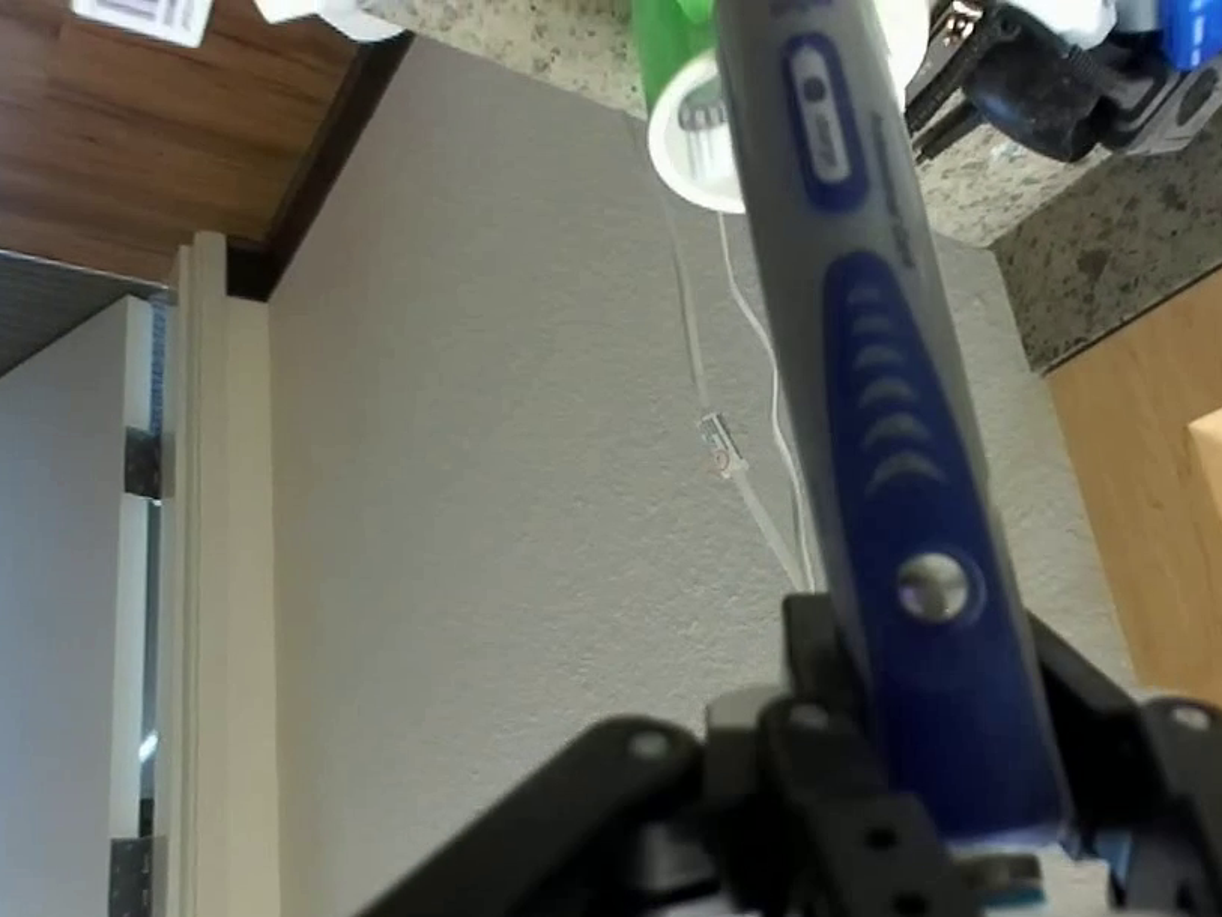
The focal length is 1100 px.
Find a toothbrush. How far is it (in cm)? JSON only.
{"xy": [883, 376], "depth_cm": 14.6}
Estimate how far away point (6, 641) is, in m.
1.80
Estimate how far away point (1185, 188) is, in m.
0.46
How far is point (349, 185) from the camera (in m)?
1.51
